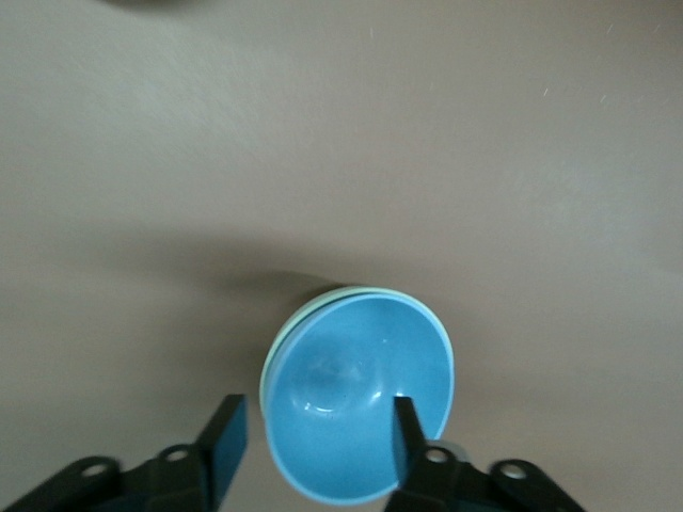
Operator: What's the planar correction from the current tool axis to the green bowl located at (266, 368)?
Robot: 0.043 metres to the left and 0.020 metres down
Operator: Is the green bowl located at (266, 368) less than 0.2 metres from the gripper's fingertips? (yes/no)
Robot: yes
